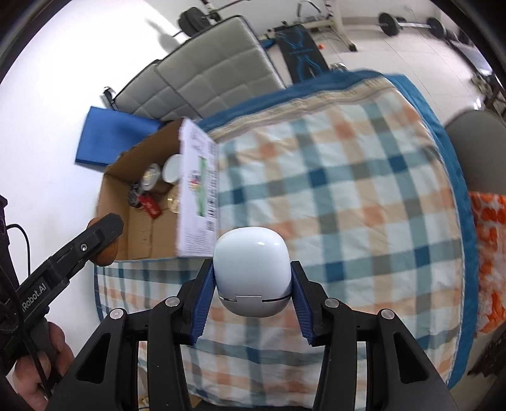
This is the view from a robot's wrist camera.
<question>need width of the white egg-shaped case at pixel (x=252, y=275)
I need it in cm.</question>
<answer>4.3 cm</answer>
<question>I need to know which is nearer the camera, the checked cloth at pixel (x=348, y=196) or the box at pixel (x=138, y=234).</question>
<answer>the checked cloth</answer>
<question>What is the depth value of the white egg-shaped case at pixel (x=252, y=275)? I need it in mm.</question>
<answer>100 mm</answer>
